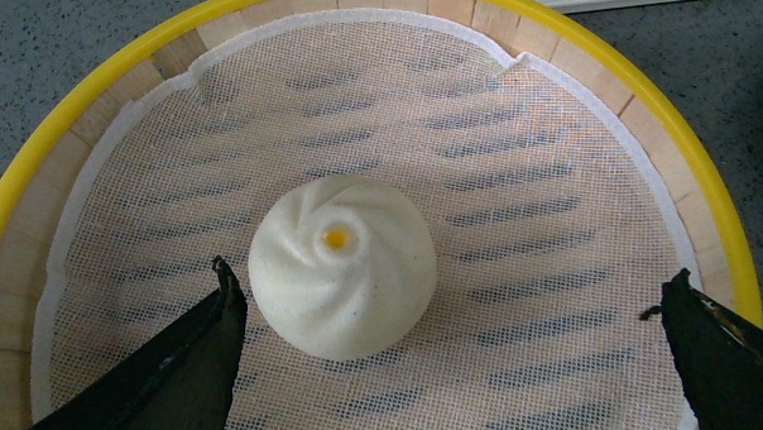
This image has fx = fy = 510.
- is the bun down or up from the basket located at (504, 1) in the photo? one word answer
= down
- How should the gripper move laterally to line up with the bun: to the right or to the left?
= left
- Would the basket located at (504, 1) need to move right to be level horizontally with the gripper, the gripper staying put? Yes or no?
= no
